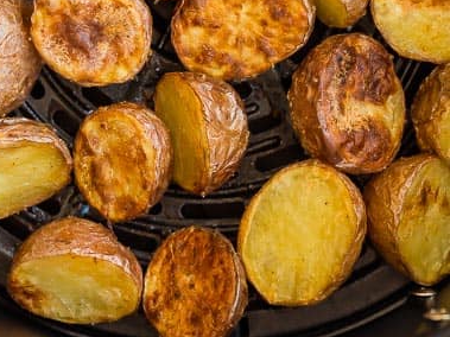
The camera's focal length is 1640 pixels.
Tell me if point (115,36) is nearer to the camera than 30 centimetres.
no
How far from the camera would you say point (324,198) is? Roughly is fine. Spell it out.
forty-nine centimetres
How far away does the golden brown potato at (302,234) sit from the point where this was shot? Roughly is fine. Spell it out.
fifty centimetres
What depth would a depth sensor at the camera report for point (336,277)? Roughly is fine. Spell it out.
forty-nine centimetres
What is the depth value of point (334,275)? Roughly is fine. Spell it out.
forty-nine centimetres
